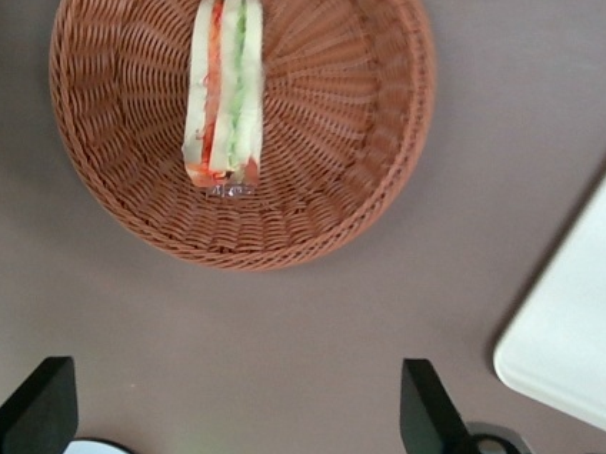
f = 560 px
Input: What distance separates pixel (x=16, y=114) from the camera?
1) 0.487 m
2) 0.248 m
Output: 1) 0.487 m
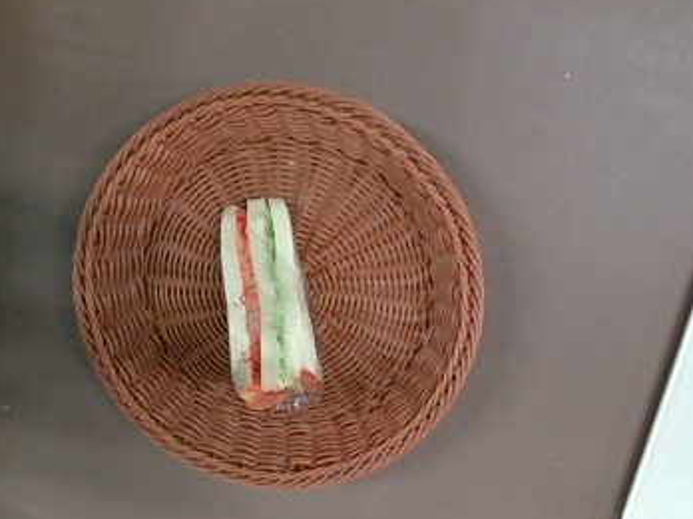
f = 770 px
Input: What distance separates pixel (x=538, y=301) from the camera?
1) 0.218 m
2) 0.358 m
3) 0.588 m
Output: 3) 0.588 m
